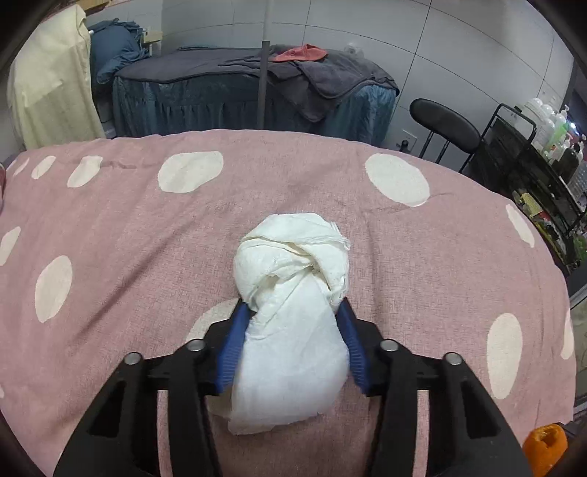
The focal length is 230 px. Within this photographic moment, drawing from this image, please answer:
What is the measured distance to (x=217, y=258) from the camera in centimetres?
14.0

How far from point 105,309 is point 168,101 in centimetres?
93.0

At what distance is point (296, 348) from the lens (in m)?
0.09

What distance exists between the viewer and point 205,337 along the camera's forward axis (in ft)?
0.28

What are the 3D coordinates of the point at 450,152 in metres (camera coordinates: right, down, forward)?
(0.711, -0.429, 0.783)

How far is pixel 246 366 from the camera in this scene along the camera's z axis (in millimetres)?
85

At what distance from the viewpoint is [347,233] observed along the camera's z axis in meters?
0.15

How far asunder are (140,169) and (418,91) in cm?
111.6

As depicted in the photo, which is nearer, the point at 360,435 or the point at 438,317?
the point at 360,435

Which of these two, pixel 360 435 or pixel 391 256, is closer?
pixel 360 435

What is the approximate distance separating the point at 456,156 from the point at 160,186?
43.91 inches

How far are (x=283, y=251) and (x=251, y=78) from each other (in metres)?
0.54

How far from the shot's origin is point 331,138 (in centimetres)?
22.0

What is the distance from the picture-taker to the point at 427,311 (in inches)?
4.86

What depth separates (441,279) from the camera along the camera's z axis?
13.7 cm

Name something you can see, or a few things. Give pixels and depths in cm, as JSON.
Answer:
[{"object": "crumpled white tissue", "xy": [294, 305], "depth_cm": 10.4}, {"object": "desk", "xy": [110, 228], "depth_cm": 15.2}]

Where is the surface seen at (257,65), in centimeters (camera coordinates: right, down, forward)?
(-9.4, -45.5, 42.4)

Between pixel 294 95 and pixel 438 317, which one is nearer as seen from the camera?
pixel 438 317
